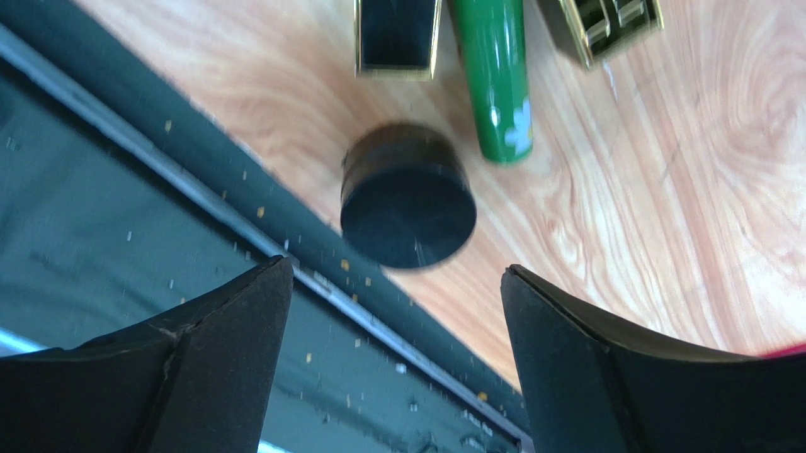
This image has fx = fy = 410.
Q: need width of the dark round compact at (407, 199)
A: The width of the dark round compact at (407, 199) is 4.1 centimetres.
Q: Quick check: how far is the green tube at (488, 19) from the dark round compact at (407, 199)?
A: In the real scene, the green tube at (488, 19) and the dark round compact at (407, 199) are separated by 5.6 centimetres, point to point.
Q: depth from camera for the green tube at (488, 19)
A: The green tube at (488, 19) has a depth from the camera of 11.1 centimetres.
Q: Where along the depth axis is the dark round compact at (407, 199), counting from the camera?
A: The camera sees the dark round compact at (407, 199) at a depth of 12.8 centimetres.
